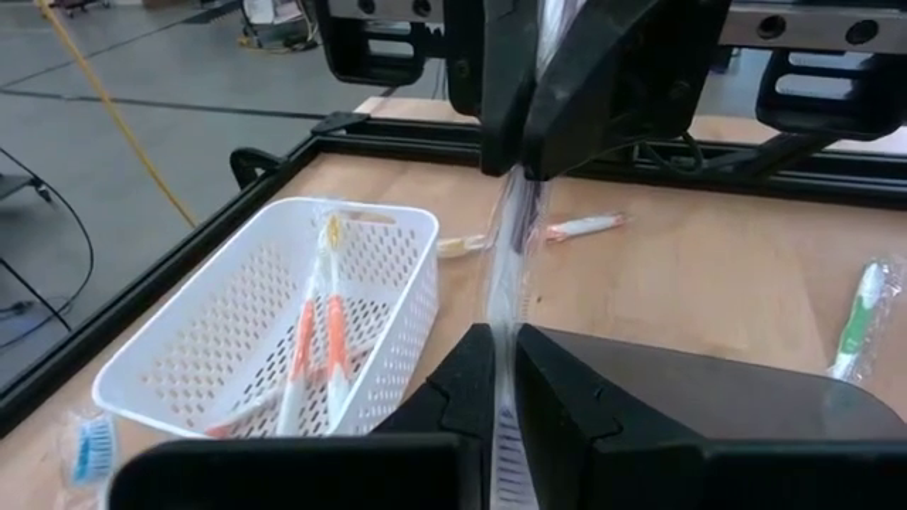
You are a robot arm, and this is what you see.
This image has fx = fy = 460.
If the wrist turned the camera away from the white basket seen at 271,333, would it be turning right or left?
Right.
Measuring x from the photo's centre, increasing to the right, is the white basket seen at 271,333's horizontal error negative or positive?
Negative.
